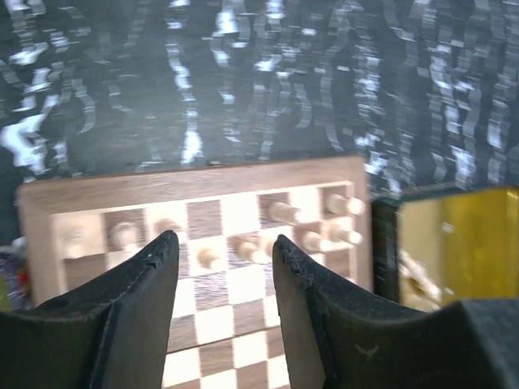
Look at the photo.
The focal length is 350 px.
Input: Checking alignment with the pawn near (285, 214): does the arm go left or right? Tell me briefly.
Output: Right for the pawn near (285, 214).
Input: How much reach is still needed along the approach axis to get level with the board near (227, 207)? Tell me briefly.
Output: 0.094 metres along the approach axis.
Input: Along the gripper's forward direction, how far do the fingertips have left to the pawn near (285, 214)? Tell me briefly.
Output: 0.092 metres from the fingertips.
